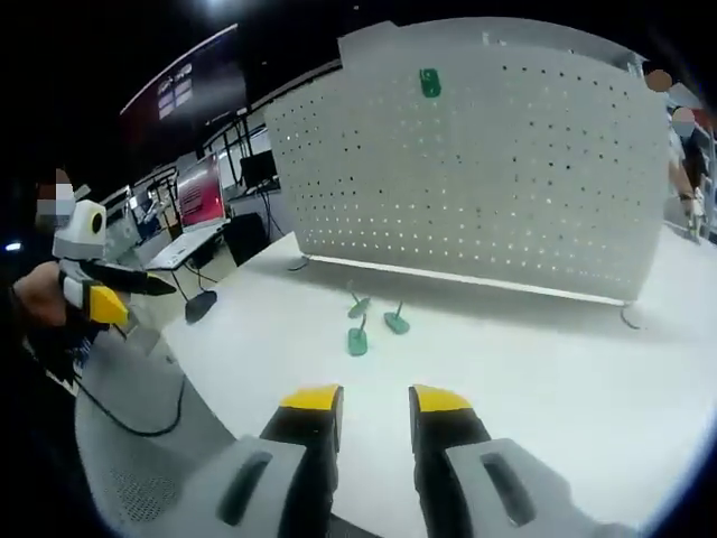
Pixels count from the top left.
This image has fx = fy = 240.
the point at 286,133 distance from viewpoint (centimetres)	38.1
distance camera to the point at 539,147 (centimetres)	21.0
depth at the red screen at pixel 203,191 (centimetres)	63.0
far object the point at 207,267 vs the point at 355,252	point at 207,267
